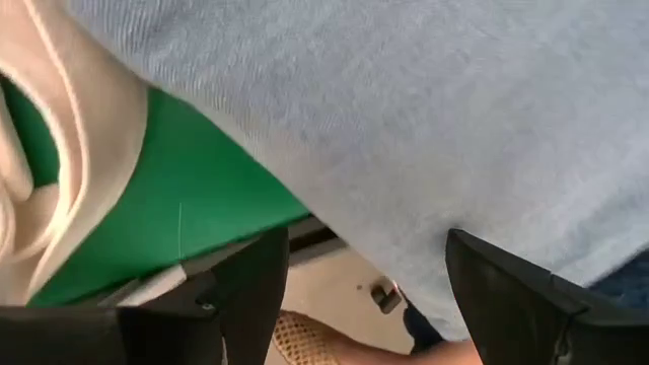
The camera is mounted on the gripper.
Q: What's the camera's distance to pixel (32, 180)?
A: roughly 107 millimetres
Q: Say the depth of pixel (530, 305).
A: roughly 65 millimetres
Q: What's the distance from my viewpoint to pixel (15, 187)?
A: roughly 103 millimetres
